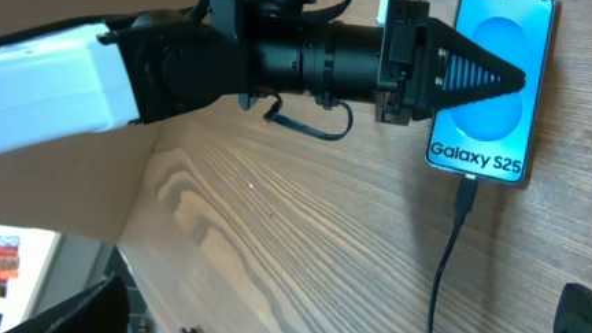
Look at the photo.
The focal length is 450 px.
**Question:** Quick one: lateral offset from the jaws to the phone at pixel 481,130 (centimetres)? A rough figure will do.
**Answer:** 10 centimeters to the right

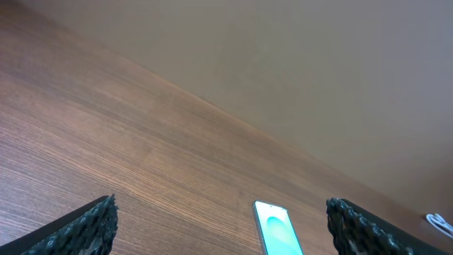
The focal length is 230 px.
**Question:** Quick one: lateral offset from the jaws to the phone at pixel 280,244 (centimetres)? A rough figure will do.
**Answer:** 8 centimeters to the right

